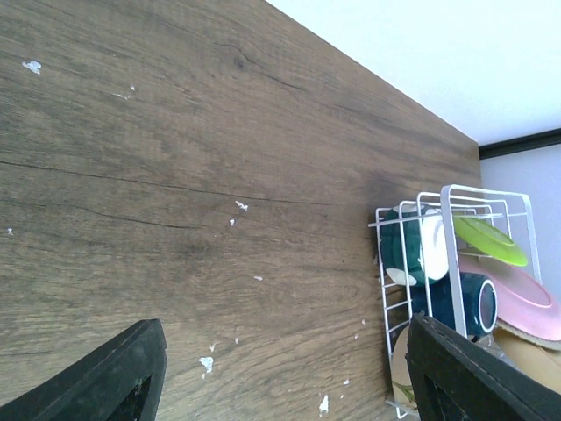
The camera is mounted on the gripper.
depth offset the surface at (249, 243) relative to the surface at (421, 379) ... 9.5 inches.
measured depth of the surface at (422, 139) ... 24.8 inches.
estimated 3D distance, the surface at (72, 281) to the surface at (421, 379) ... 8.7 inches.
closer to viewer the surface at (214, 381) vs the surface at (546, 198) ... The surface at (214, 381).
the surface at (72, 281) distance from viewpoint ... 8.8 inches.
